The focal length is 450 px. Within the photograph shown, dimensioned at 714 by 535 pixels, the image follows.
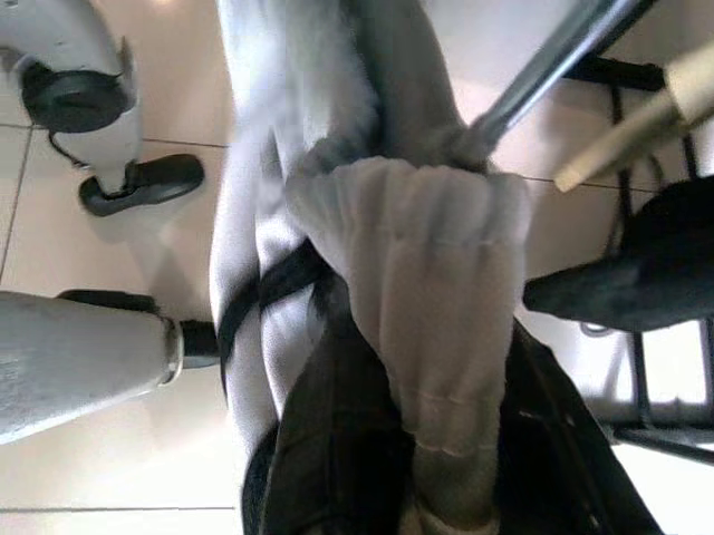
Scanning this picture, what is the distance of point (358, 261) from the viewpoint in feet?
0.202

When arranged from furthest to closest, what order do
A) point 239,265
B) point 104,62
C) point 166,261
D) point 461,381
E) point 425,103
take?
point 166,261, point 104,62, point 239,265, point 425,103, point 461,381

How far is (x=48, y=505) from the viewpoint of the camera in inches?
24.46

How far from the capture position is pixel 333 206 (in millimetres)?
70

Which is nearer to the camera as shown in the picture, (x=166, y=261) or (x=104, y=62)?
(x=104, y=62)

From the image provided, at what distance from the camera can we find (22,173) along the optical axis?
0.670 metres

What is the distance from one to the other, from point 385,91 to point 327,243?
0.037 m

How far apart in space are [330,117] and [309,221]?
0.025 m

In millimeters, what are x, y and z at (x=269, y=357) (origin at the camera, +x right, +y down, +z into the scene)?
(-21, 22, 104)

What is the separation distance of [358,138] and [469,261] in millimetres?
41

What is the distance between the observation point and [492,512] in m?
0.058

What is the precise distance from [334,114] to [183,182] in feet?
2.199

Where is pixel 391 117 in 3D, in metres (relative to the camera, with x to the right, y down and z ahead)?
(0.006, -0.028, 0.088)

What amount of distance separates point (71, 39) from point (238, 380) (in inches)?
13.05

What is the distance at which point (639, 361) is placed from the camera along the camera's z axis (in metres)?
0.779

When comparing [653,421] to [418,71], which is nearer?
[418,71]

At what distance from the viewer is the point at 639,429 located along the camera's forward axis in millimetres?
761

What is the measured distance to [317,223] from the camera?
7.6 cm

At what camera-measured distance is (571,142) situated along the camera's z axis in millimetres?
829

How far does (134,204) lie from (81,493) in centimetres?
42.2

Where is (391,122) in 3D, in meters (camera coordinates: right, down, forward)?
(0.006, -0.027, 0.088)

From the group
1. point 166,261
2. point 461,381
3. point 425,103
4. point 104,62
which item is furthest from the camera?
point 166,261

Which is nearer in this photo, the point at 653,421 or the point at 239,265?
the point at 239,265
